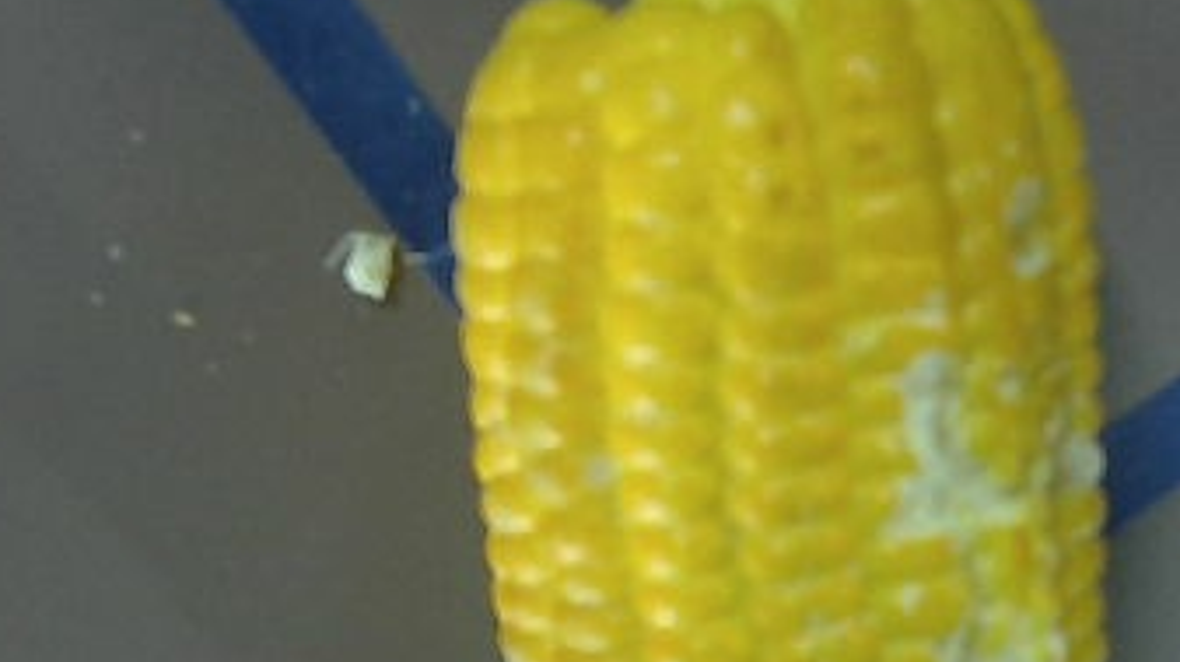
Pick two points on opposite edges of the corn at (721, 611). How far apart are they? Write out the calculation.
Physical size ≈ 4.7 cm
Endpoints: (497, 619), (1099, 599)
Size in the image = √((1099 - 497)² + (619 - 599)²) = 602 px
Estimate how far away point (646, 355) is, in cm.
11.3
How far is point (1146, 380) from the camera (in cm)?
16.6
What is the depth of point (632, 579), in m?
0.12
